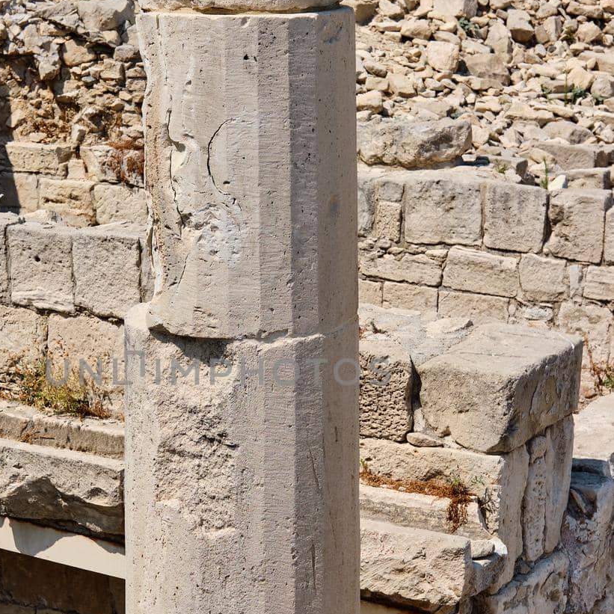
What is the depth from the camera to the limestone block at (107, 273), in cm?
566.0
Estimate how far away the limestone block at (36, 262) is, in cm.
582.0
